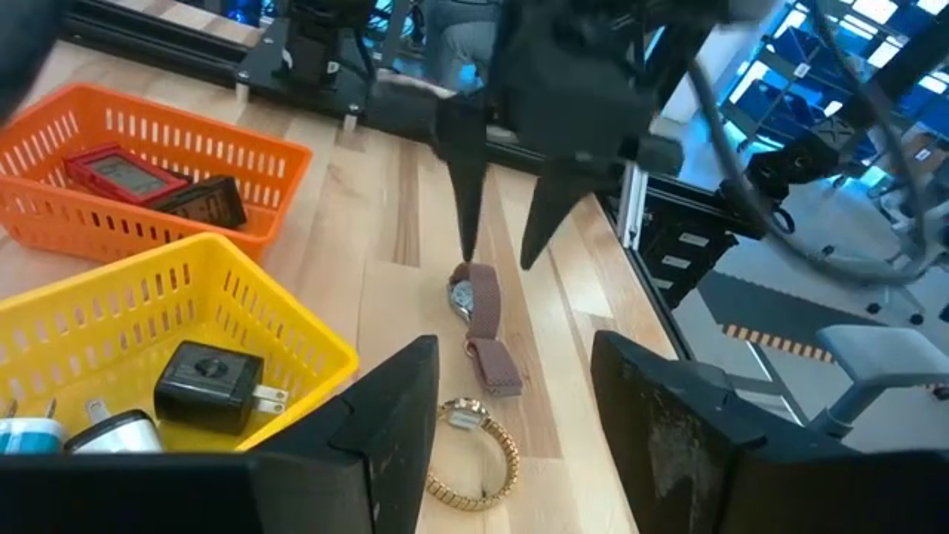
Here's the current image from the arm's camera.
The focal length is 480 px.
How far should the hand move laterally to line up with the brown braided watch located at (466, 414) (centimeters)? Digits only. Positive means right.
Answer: -1.7
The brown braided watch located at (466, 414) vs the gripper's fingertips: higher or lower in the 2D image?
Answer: lower
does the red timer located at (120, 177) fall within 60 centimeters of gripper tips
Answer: yes
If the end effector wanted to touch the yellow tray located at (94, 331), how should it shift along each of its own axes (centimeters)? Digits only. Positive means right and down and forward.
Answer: [-19.0, 4.7, 10.2]
